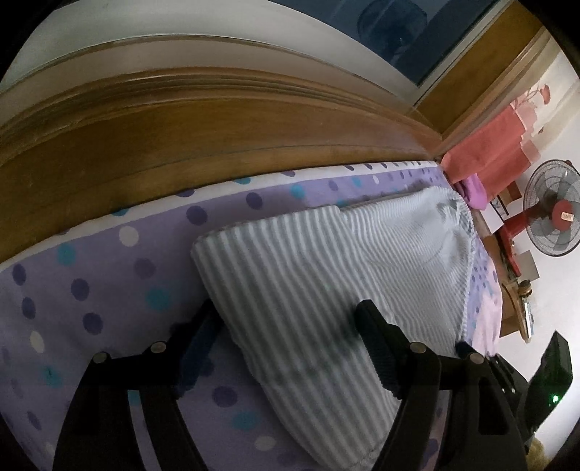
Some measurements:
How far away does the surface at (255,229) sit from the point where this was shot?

12.0 centimetres

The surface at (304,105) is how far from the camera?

12.1 centimetres

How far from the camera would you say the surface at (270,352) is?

10.1 centimetres

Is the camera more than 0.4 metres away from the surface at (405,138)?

Nope

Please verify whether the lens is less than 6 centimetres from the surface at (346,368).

Nope

